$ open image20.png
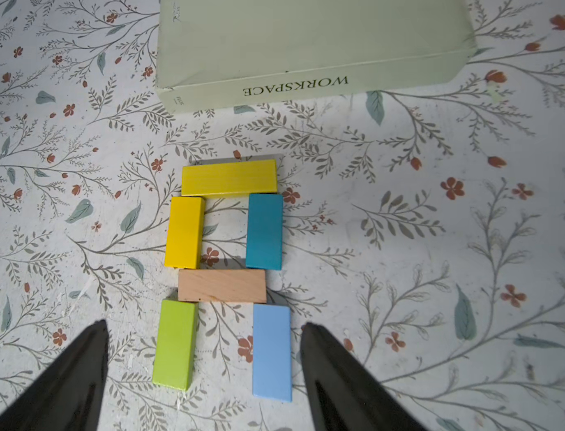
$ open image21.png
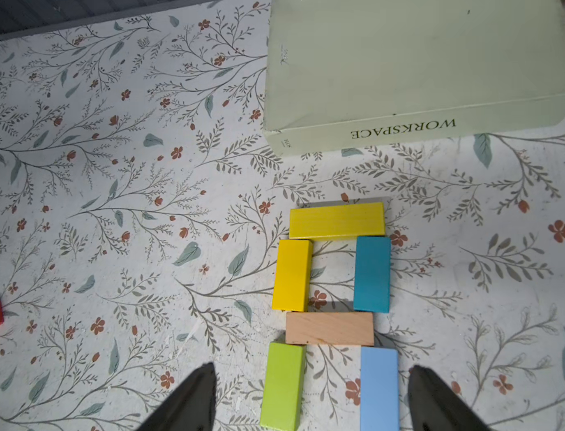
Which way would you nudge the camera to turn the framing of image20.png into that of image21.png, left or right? left
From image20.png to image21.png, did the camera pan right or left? left
